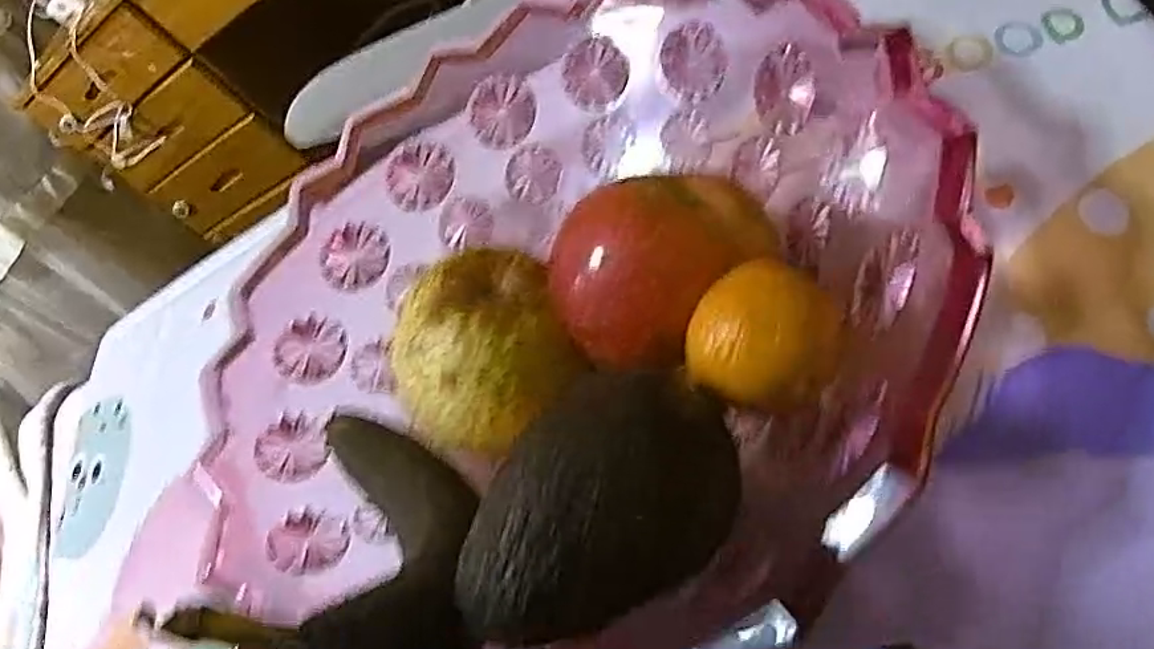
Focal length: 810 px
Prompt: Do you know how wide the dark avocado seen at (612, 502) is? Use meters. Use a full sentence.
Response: For the dark avocado seen at (612, 502), the width is 0.048 m.

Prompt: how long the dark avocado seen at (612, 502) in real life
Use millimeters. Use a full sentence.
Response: The physical length of the dark avocado seen at (612, 502) comes to roughly 77 mm.

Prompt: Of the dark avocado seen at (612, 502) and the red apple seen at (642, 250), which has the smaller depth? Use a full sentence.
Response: Of the dark avocado seen at (612, 502) and the red apple seen at (642, 250), the lower depth value goes to the dark avocado.

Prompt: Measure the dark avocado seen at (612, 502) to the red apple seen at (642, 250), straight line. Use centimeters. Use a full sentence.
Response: The dark avocado seen at (612, 502) and the red apple seen at (642, 250) sit about 7.8 cm from each other.

